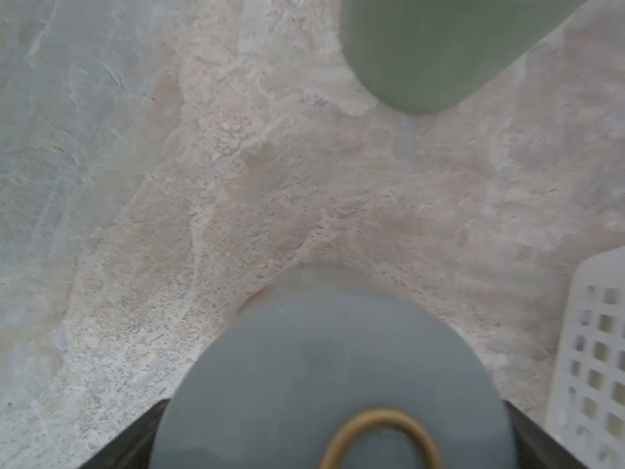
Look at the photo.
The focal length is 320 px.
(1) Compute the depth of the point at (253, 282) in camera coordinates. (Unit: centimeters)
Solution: 14.9 centimeters from the camera.
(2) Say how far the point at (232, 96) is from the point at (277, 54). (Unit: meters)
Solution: I'd say 0.028 meters.
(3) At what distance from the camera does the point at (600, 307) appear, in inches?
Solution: 4.8 inches from the camera.
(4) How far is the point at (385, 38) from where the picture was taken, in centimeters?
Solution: Looks like 10.4 centimeters.
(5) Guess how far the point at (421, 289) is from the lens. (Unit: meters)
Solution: Its depth is about 0.150 meters.
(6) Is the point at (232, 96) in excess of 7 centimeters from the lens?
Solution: yes
